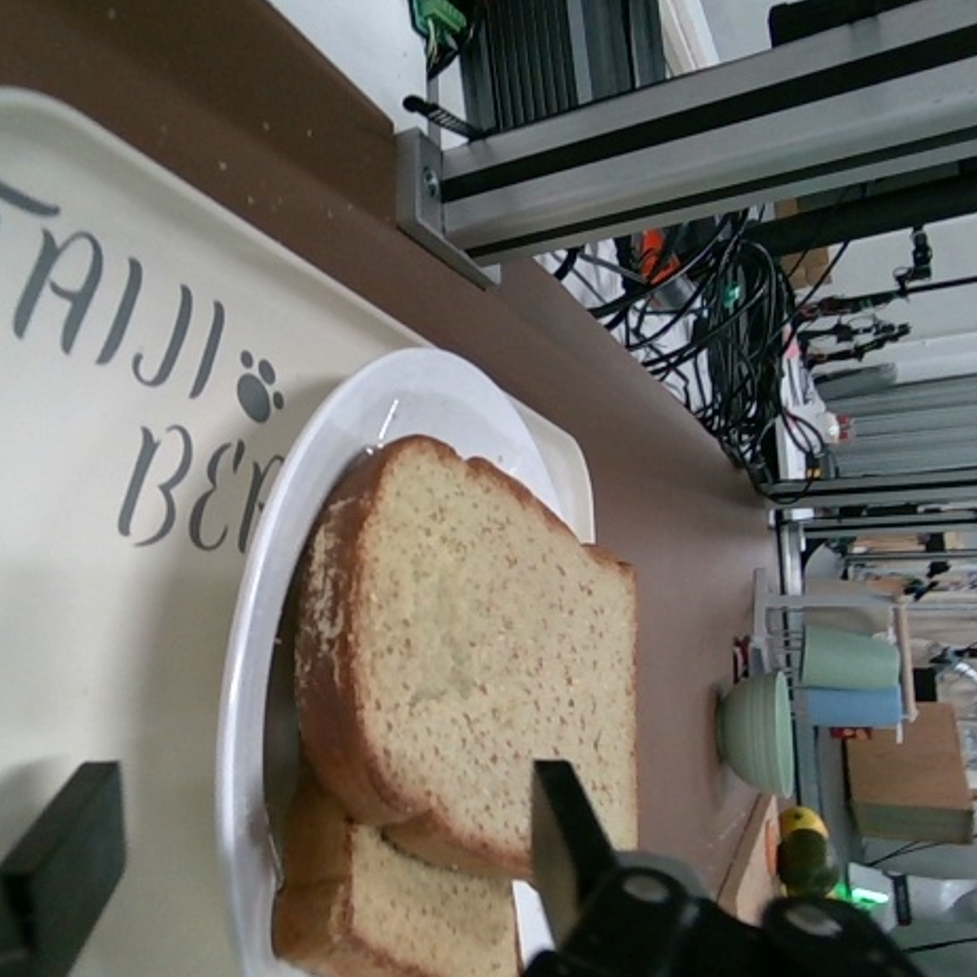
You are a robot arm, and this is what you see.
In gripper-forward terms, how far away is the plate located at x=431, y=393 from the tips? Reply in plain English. The approach-axis offset between the TCP and the plate located at x=431, y=393 is 92 millimeters.
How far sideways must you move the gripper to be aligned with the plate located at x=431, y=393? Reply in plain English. The lateral shift required before the jaws line up with the plate located at x=431, y=393 is 26 millimeters to the right.
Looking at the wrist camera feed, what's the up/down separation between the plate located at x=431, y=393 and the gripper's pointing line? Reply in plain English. The up/down move of the end effector in its own frame that lines it up with the plate located at x=431, y=393 is 80 millimeters up.
